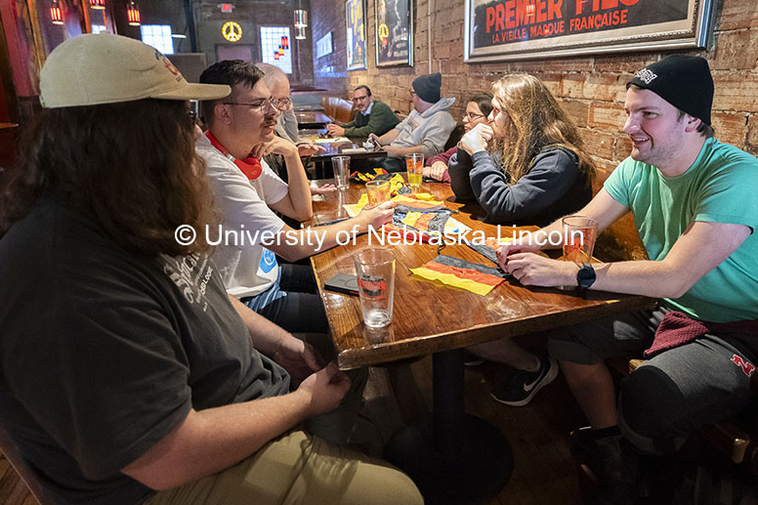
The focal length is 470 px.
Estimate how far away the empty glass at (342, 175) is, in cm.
221.9
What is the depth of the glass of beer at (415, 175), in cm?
224.2
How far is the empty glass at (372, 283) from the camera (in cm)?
106.7
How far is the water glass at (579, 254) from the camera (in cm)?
137.0
